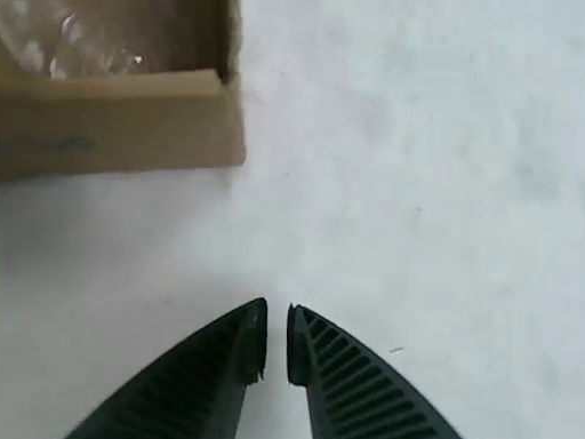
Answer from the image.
Taking 10 centimeters as the threshold, is the spot at (176,46) beyond it from the camera?

yes

How far off is the spot at (37,385) from the spot at (34,185)? [centimeters]

6.4 centimeters

how far apart the spot at (176,46) and the spot at (146,409)
[centimeters]

10.8 centimeters

